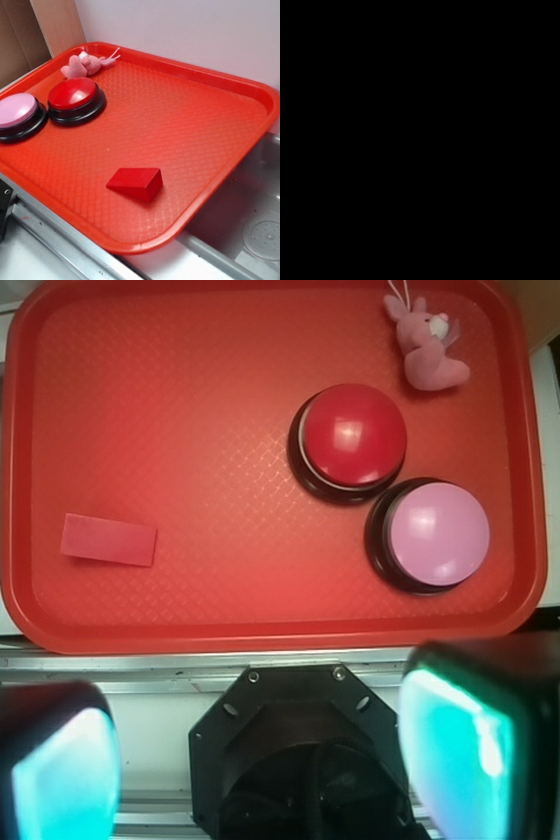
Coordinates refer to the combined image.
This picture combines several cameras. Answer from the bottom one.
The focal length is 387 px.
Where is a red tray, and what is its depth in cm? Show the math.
Location: (258, 625)
Edges: (1, 467), (540, 467)
Span in pixels = 540 - 1 = 539 px
True span: about 41.1 cm
Distance = focal length * true span / span in pixels = 387 * 41.1 / 539 = 29.5 cm
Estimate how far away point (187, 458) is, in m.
0.29
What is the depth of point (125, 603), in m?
0.29
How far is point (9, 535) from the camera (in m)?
0.28
